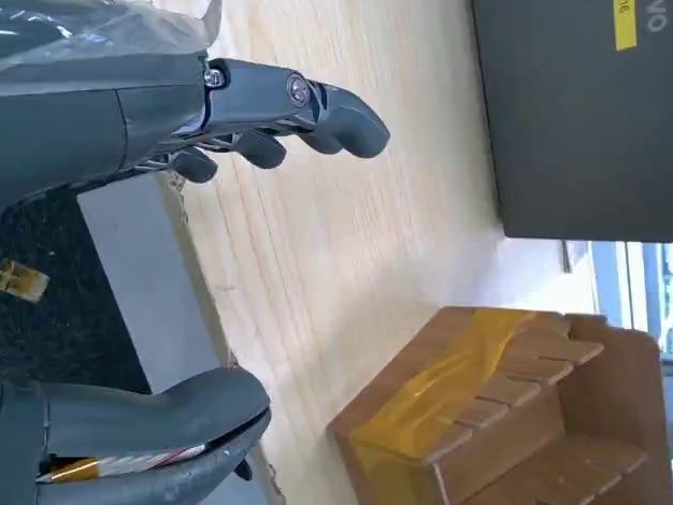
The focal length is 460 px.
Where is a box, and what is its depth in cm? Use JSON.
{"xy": [511, 456], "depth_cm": 33.0}
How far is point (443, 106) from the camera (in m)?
0.369
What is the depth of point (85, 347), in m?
0.903
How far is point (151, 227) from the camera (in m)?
0.276
